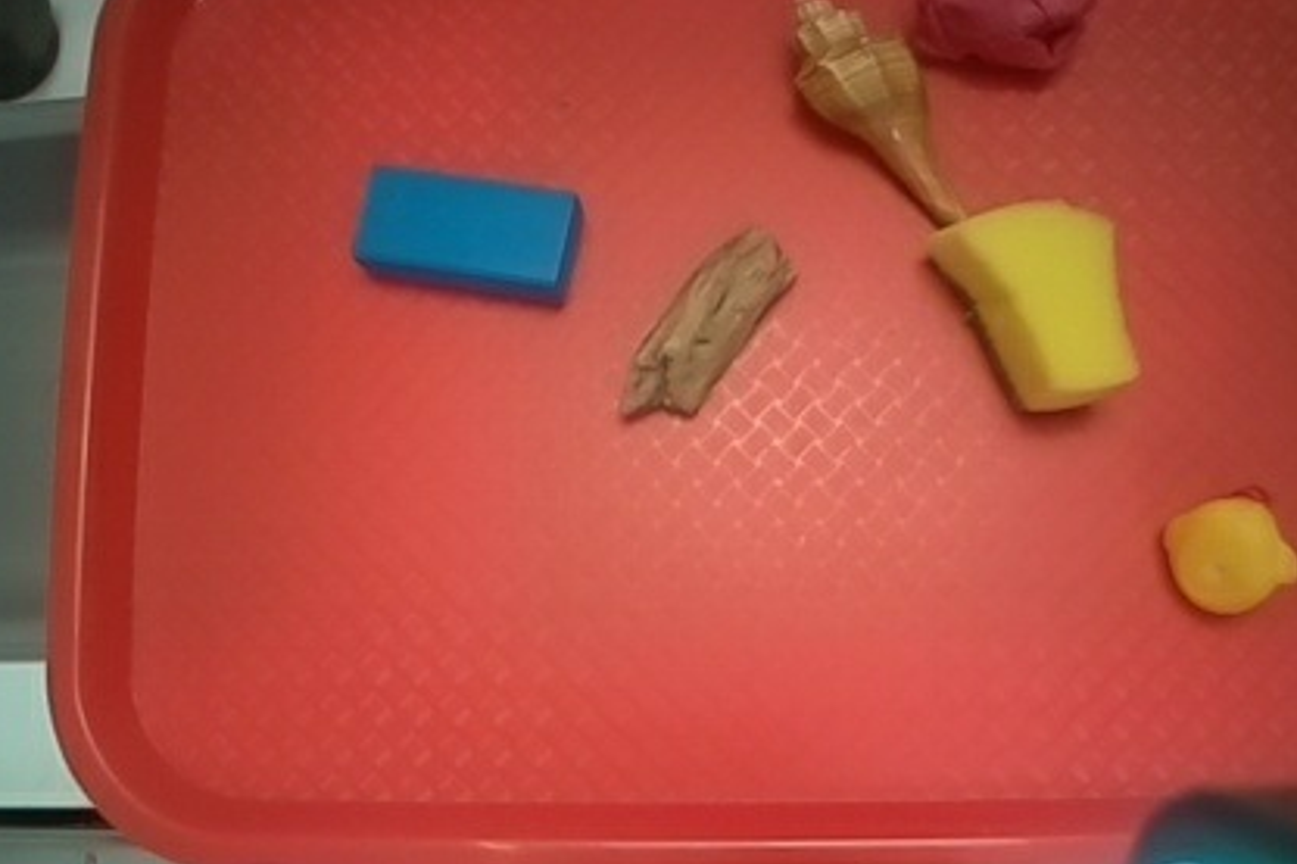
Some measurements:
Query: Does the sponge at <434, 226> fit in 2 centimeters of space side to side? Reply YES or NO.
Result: NO
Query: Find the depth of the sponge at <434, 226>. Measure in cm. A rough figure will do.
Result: approximately 29 centimeters
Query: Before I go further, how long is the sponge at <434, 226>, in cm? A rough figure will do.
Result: approximately 6 centimeters
